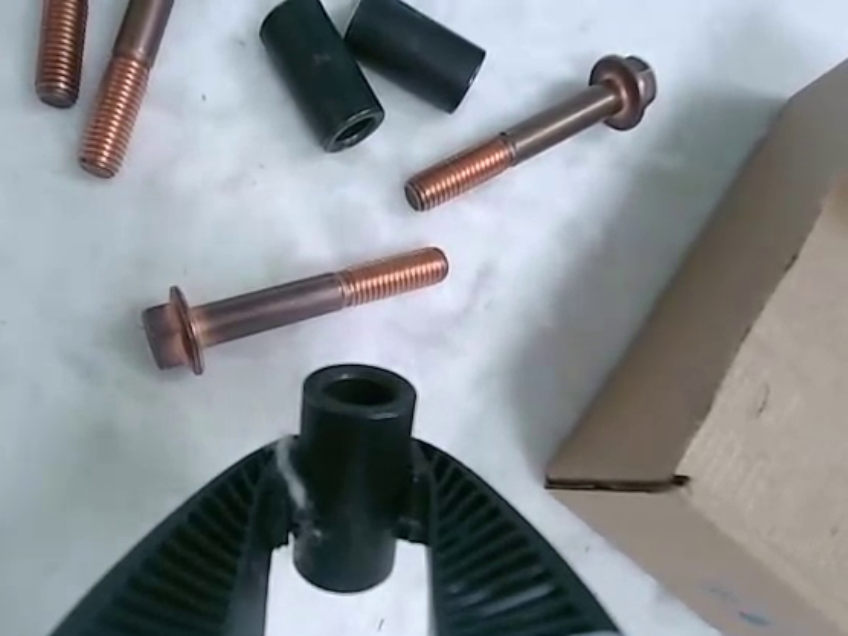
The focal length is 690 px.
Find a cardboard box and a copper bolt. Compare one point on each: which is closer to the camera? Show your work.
Cardboard box: at (748, 304), depth ~ 15.3 cm
Copper bolt: at (623, 87), depth ~ 18.6 cm
Compare the depths: 15.3 < 18.6
Closer to the camera: cardboard box
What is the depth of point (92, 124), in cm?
16.2
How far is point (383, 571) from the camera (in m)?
0.13
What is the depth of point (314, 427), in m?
0.11
